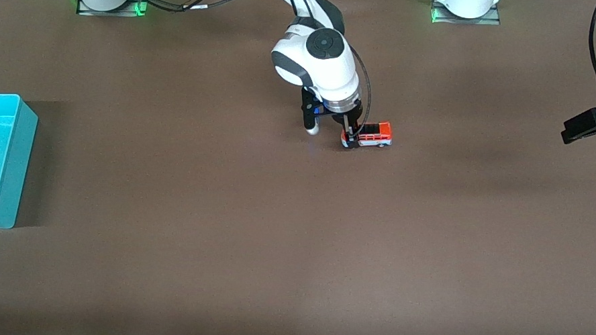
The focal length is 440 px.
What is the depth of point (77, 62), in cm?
120.8
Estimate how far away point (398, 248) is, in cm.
104.1
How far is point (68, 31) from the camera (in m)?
1.235
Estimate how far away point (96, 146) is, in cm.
112.9
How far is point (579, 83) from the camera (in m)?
1.180
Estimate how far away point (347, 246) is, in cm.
104.2
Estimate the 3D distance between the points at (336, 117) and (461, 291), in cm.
49.7
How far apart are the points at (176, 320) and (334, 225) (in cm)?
42.4
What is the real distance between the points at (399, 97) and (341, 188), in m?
0.301
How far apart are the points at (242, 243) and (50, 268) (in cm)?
45.4
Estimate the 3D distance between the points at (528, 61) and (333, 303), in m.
0.844
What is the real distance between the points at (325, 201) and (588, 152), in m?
0.692
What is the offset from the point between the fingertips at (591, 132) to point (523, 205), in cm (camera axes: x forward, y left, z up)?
37.8, -10.0, -15.0
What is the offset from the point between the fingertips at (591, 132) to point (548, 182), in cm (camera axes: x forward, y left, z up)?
39.5, -17.1, -9.4
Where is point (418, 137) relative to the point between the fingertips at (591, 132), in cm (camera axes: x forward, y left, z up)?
43.2, 14.2, 2.0
